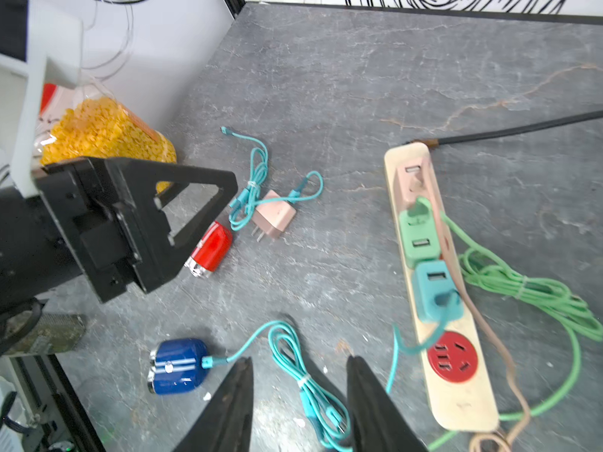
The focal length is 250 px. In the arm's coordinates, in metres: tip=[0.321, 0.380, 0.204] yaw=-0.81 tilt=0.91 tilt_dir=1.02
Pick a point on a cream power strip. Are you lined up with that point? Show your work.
Cream power strip: at (462, 395)
Spot straight below the gripper: (359, 352)
Gap right in the picture ≈ 0.082 m
Gap up in the picture ≈ -0.027 m
Picture right, in the arm's axes = (cos(yaw), sin(yaw)) = (cos(-0.81), sin(-0.81)) = (0.689, -0.724)
Picture up, in the arm's axes = (-sin(yaw), cos(yaw)) = (0.724, 0.689)
Move = gap right · picture right + gap up · picture up = 0.082 · (0.689, -0.724) + (-0.027) · (0.724, 0.689) = (0.037, -0.078) m
New position = tip + move = (0.321, 0.380) + (0.037, -0.078) = (0.358, 0.302) m
Distance to move = √(0.037² + (-0.078)²) = 0.086 m
Lined up (within 0.02 m)? 0.086 ≥ 0.02, so no
